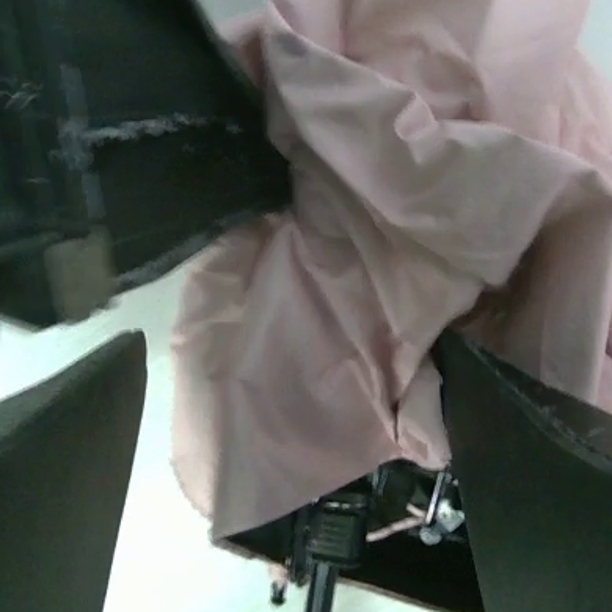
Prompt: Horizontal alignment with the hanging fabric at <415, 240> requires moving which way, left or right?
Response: right

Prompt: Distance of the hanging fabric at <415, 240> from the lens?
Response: 5.3 inches

